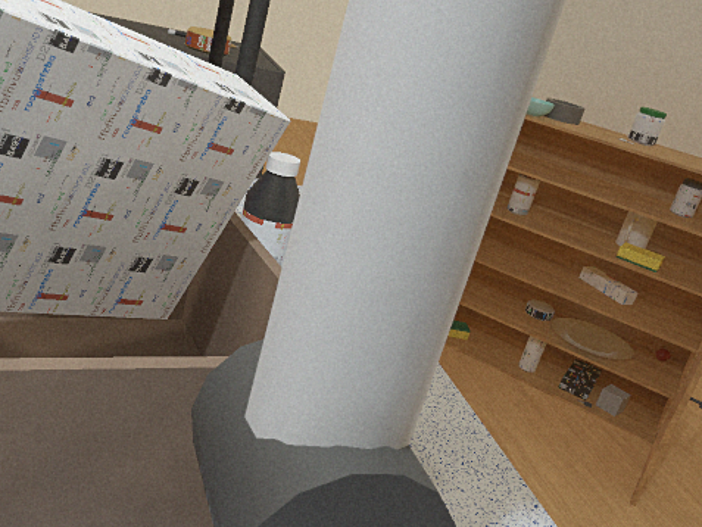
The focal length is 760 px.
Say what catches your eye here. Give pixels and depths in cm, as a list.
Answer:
- box (33,158): 35.6 cm

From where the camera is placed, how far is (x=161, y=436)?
37.0cm

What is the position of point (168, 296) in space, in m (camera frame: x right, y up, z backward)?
(-0.121, -0.022, -0.495)

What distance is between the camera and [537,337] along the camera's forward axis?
2.37 m

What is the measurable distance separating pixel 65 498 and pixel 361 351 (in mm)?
208

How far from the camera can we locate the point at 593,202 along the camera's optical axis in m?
2.47

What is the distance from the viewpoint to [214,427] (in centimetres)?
28.4

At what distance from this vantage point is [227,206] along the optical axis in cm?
47.8

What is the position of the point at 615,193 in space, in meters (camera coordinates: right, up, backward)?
(0.757, 0.203, -2.310)

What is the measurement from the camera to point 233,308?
1.786ft

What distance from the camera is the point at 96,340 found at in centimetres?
57.3

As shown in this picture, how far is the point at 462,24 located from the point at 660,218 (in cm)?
209.9

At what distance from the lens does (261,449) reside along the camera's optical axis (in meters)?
0.26
